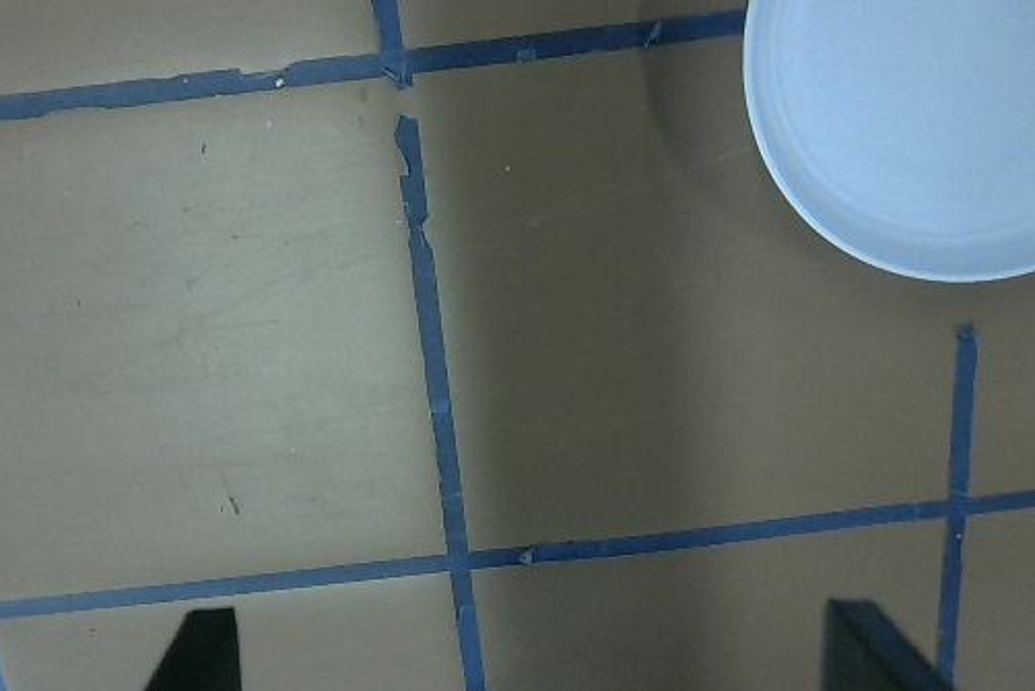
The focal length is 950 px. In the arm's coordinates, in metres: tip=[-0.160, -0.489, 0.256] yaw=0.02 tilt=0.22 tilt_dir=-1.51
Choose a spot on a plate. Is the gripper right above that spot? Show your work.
Plate: at (926, 11)
Spot straight below the gripper: (470, 222)
Error right in the picture ≈ 0.186 m
Error up in the picture ≈ 0.085 m
Picture right, in the arm's axes = (cos(yaw), sin(yaw)) = (cos(0.02), sin(0.02)) = (1.000, 0.020)
Picture up, in the arm's axes = (-sin(yaw), cos(yaw)) = (-0.020, 1.000)
Move = error right * picture right + error up * picture up = 0.186 * (1.000, 0.020) + 0.085 * (-0.020, 1.000) = (0.184, 0.089) m
Goal = tip + move = (-0.160, -0.489) + (0.184, 0.089) = (0.024, -0.400) m
Distance to move = sqrt(0.184^2 + 0.089^2) = 0.204 m
Lined up (within 0.02 m)? 0.204 >= 0.02, so no
